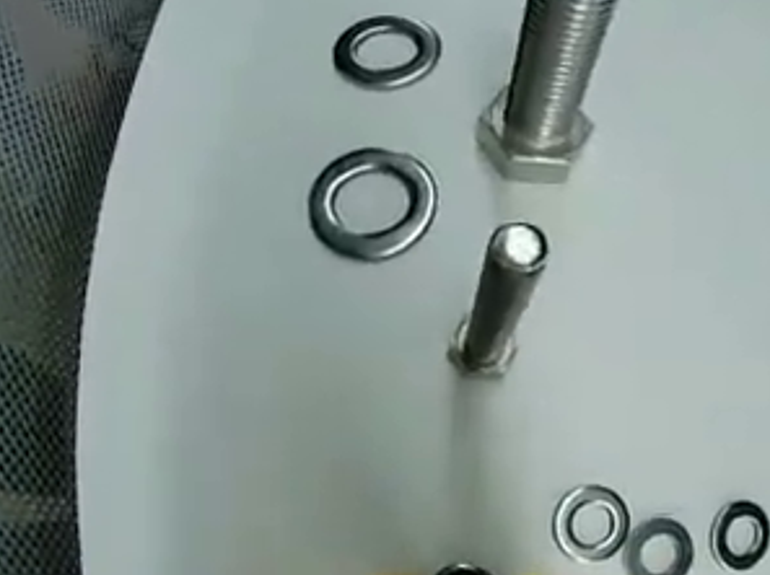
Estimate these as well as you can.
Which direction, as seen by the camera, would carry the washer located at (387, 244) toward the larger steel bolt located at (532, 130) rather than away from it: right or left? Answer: right
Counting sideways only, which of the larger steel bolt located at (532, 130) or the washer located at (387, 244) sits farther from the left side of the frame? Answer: the larger steel bolt
